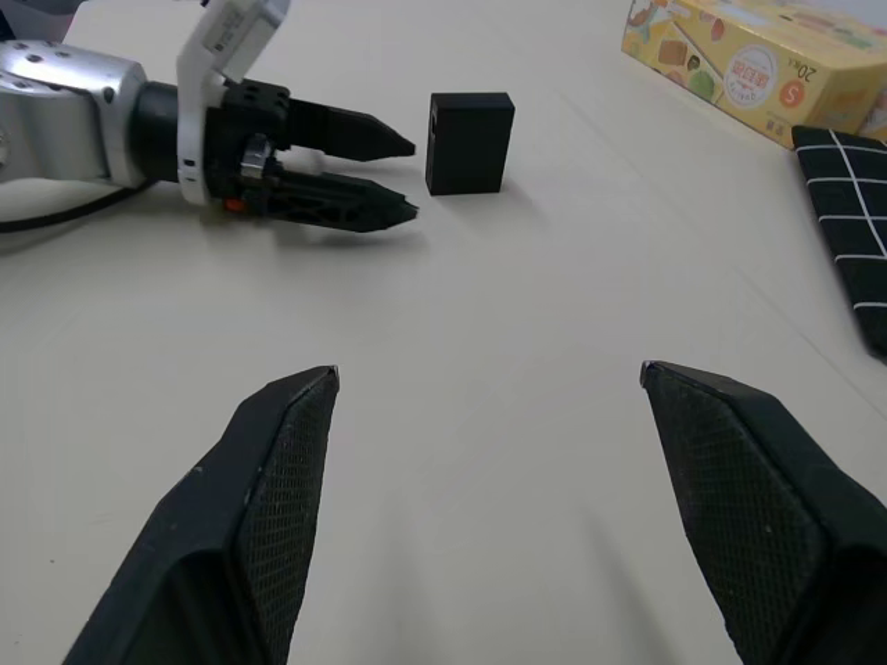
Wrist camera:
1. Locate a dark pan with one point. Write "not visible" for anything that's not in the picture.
not visible
